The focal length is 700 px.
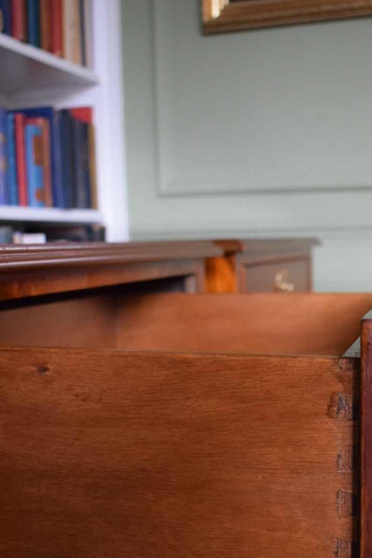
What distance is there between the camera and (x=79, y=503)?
0.48m

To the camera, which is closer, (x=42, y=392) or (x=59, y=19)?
(x=42, y=392)

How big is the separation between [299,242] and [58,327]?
779 mm

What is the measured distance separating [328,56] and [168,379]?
1.62m

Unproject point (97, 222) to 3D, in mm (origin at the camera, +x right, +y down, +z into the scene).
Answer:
(-250, -158, 2002)

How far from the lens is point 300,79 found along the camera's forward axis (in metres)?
1.91

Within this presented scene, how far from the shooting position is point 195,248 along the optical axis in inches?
40.8

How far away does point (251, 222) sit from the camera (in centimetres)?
197

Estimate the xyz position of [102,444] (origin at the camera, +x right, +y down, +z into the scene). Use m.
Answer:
(-0.06, 0.11, 0.47)

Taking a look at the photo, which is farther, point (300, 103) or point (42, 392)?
point (300, 103)

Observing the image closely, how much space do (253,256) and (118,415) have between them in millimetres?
875

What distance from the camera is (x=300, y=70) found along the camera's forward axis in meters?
1.91

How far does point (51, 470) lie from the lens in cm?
48

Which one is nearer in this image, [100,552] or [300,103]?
[100,552]

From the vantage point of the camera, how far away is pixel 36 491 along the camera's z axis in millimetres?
489

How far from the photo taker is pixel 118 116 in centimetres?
205

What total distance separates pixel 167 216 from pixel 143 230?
8 centimetres

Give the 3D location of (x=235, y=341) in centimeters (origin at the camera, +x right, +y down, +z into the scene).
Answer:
(7, 8, 91)

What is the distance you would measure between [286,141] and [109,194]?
52 centimetres

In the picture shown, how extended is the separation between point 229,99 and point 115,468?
164 cm

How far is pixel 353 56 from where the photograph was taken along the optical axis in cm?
186
